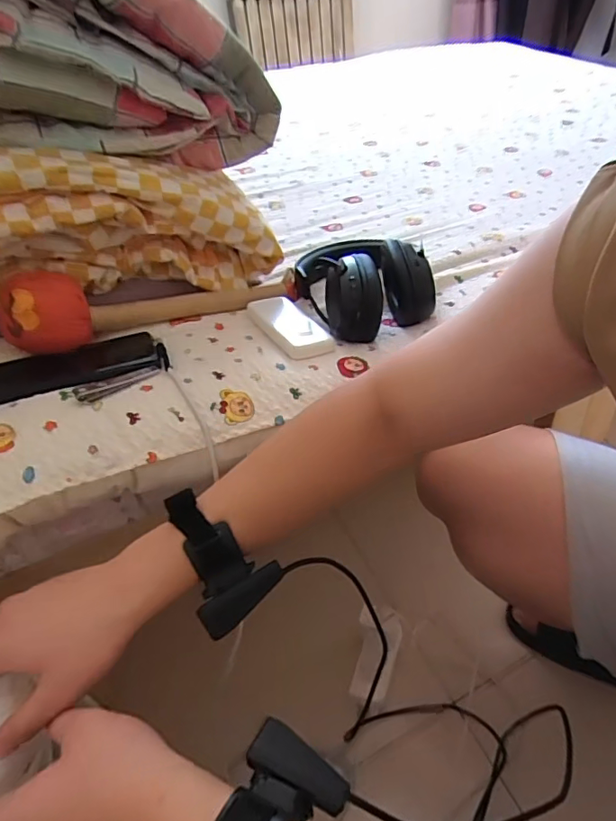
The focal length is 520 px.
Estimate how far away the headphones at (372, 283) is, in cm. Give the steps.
Edge pixels: (290, 291), (435, 291)
Physical span ≈ 18.2 cm
Span in pixels = 435 - 290 = 145 px
Distance = focal length · physical span / span in pixels = 520 · 18.2 / 145 = 65.3 cm
